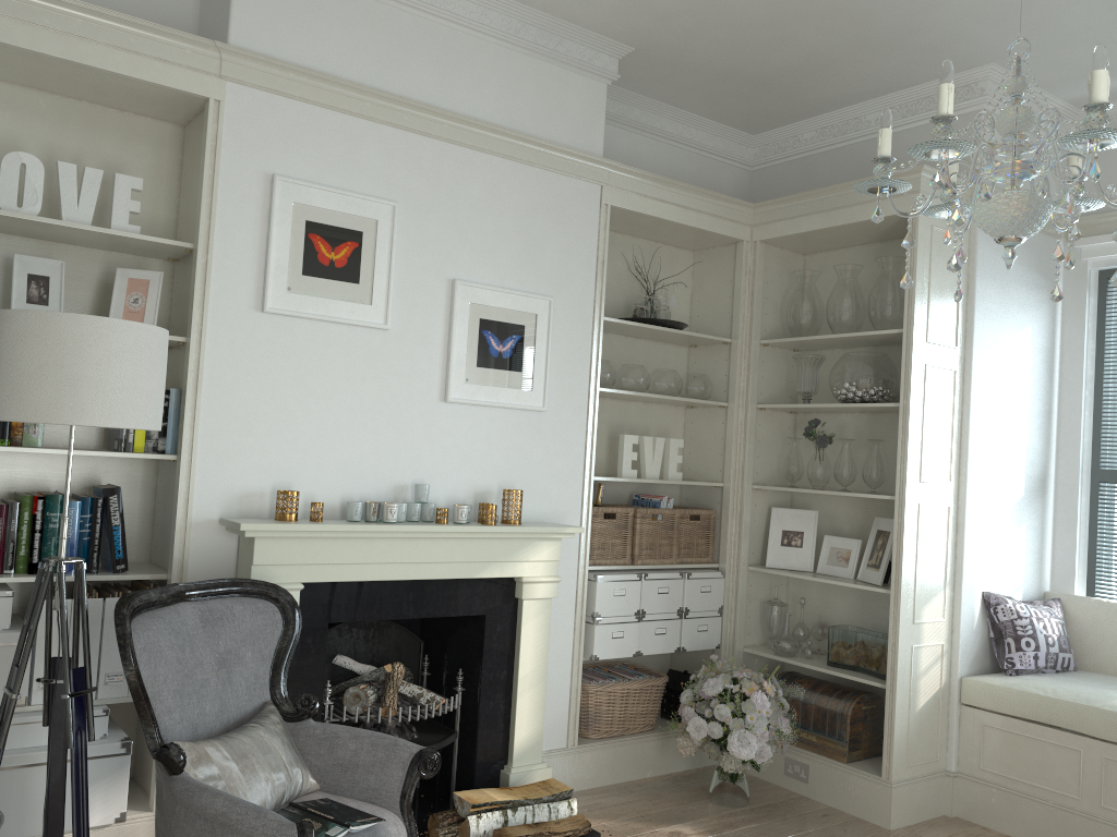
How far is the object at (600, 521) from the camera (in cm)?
468.7
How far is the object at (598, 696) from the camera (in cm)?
457.6
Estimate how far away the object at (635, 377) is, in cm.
470.8
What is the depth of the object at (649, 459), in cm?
475.3
